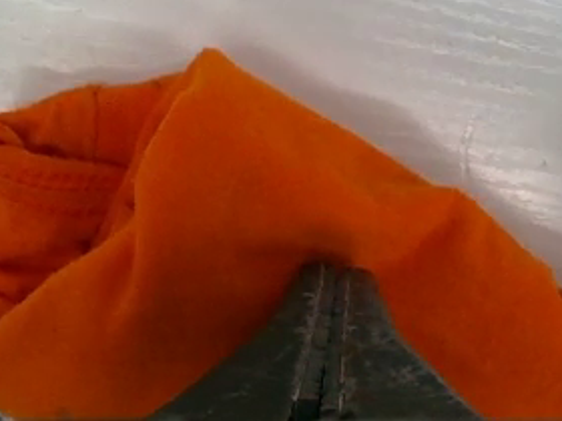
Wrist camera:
The depth of the surface at (538, 205) is 193 millimetres.
The depth of the surface at (257, 31) is 172 millimetres.
The depth of the surface at (412, 367) is 93 millimetres.
The depth of the surface at (392, 139) is 184 millimetres.
The depth of the surface at (81, 313) is 140 millimetres.
The depth of the surface at (500, 357) is 147 millimetres.
The segment joining the surface at (500, 357) and the surface at (81, 313) has a length of 77 millimetres.
The Euclidean distance from the surface at (538, 205) to the surface at (412, 367) measures 114 millimetres.
